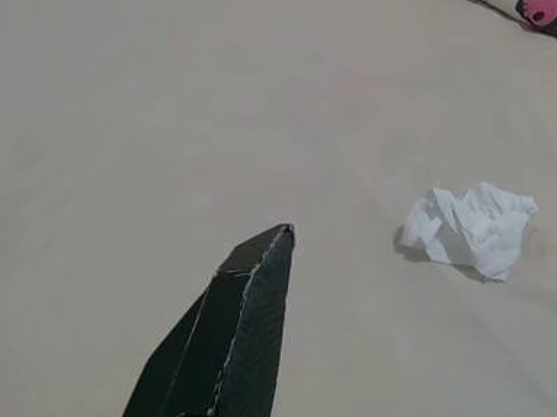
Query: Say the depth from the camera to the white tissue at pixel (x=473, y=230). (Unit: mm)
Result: 290 mm.
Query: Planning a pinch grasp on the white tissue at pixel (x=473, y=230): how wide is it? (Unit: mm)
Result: 57 mm.
